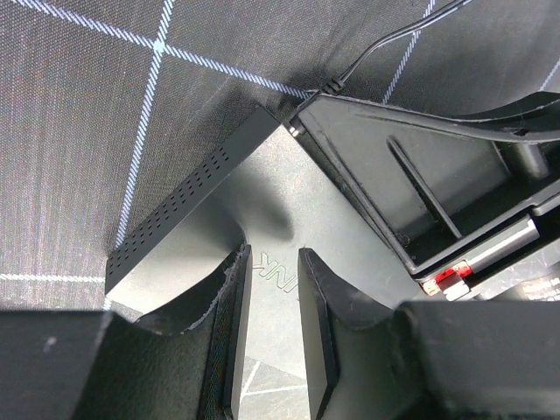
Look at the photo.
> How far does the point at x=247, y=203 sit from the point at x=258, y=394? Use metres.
0.191 metres
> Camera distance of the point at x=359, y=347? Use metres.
0.048 metres
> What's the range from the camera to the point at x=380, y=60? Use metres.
0.154 metres
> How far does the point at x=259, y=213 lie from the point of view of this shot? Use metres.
0.143 metres
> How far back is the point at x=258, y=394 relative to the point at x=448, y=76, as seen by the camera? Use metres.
0.092 metres
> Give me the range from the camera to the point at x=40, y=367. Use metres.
0.031 metres
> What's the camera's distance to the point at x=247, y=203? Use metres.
0.138 metres
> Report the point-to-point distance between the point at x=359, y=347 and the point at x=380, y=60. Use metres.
0.142 metres
